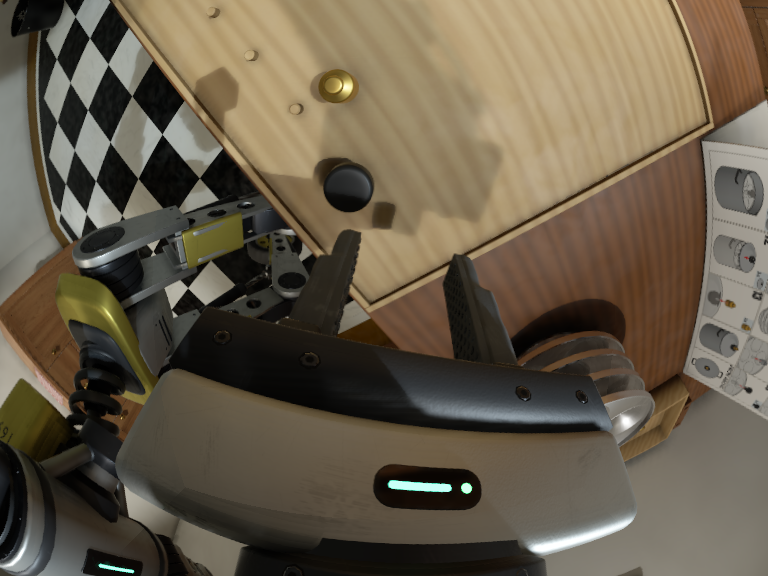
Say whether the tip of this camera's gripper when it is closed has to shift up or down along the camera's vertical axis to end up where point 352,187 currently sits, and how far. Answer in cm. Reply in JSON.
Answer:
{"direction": "up", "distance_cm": 4.7}

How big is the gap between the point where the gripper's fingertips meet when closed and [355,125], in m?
0.100

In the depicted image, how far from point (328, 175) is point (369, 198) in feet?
0.097

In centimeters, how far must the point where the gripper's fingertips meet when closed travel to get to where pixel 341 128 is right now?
10.3

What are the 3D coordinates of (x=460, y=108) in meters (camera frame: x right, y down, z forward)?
(0.050, -0.117, 0.164)

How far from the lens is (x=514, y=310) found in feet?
0.870

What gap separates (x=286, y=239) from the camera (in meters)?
0.900

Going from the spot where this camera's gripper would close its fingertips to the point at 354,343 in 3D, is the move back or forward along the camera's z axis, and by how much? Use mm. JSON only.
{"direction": "back", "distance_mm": 85}

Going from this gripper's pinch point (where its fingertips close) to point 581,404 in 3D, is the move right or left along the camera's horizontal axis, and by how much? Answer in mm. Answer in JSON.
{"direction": "right", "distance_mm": 42}

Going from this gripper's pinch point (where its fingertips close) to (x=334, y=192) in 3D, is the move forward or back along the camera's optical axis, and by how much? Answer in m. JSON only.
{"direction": "forward", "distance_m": 0.024}

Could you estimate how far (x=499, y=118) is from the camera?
164mm

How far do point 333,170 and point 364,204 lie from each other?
0.029 meters

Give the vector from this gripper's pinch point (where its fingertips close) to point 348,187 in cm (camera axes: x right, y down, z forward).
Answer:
(-3.2, -4.7, 2.2)

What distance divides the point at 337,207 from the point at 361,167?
30mm

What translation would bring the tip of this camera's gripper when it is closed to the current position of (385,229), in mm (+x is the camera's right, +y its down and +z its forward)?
(-9, -29, 67)

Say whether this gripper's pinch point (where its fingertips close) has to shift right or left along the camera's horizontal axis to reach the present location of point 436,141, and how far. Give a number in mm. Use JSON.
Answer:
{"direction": "right", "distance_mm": 25}

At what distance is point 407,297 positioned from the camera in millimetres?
264

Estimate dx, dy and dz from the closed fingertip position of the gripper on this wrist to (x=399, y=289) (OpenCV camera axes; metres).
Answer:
(0.002, 0.016, 0.093)

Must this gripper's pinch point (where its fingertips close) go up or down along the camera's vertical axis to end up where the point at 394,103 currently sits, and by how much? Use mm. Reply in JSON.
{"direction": "up", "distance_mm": 104}

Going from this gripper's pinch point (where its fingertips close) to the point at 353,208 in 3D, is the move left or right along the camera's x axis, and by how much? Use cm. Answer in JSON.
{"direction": "left", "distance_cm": 3.0}
